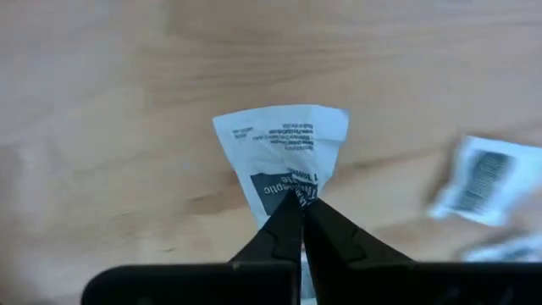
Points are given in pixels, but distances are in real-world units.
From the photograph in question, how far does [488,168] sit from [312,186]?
0.338ft

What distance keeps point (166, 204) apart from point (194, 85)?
61mm

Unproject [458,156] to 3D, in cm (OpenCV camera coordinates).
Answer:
(9.3, 0.1, 13.6)

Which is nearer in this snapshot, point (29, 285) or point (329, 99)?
point (329, 99)

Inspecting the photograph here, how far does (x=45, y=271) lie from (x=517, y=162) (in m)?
0.258

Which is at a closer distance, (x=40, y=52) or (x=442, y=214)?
(x=40, y=52)

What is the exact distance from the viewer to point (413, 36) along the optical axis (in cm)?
10.6

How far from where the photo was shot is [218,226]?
0.143m

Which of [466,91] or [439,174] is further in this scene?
[439,174]

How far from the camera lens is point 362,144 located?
0.418ft

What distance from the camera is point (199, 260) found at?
15.3cm

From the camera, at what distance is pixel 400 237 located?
0.530 feet

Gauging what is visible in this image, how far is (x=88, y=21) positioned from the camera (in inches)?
3.64

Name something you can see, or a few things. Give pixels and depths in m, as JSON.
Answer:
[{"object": "wooden tabletop", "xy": [111, 110], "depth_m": 0.108}, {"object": "white packet", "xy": [284, 148], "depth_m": 0.106}]

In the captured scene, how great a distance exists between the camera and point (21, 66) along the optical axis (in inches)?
3.83

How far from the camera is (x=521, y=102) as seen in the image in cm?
12.5

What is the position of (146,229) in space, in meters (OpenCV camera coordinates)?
(-0.064, 0.038, 0.139)

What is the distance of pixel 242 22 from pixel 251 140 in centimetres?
4.3
